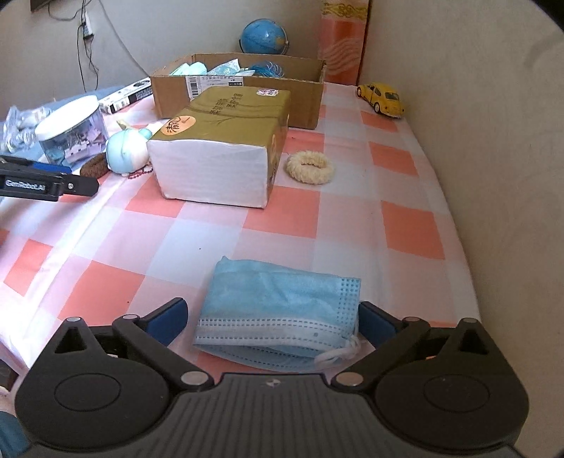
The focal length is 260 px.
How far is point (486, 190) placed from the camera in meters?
0.170

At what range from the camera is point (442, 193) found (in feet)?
0.783

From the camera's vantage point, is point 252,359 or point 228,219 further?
point 228,219

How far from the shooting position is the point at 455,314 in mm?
150

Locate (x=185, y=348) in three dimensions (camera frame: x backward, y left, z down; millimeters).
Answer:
(-136, 50, 62)

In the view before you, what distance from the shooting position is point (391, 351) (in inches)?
2.52

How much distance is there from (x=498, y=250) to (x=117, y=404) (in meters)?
0.237

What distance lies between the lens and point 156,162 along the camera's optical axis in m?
0.187

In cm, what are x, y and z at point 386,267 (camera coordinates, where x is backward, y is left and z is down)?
(-17.5, -8.1, 1.9)

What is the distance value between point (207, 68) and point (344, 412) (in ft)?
1.576

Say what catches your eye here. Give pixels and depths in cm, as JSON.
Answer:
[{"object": "folded blue face mask", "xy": [282, 299], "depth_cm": 11.8}, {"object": "cream scrunchie", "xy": [310, 166], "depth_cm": 25.1}, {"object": "gold tissue pack", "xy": [226, 134], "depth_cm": 17.4}, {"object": "yellow toy car", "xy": [382, 99], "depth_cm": 34.7}]

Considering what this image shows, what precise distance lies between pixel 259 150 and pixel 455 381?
0.537 feet

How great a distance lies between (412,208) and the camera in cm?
21.8

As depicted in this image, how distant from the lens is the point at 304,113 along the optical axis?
0.934 feet

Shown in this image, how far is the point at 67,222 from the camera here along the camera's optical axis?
198 mm

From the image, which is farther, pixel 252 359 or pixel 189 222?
pixel 189 222

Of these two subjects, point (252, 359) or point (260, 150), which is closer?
point (252, 359)

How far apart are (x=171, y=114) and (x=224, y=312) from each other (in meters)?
0.313
